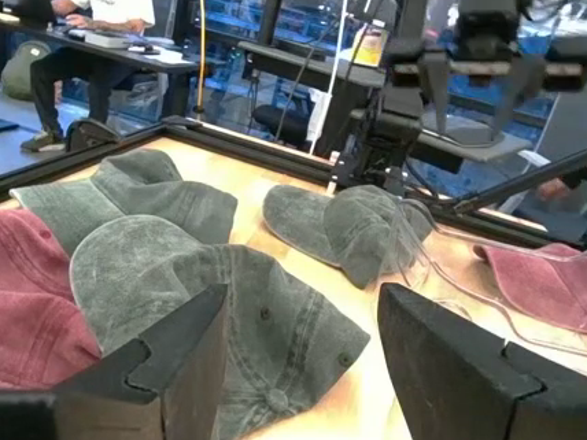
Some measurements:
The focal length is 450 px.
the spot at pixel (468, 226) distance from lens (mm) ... 754
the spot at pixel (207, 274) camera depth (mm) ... 319
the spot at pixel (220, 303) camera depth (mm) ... 91
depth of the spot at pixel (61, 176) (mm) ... 531
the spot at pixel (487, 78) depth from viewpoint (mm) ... 475
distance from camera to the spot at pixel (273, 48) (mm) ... 1152
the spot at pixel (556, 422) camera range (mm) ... 51
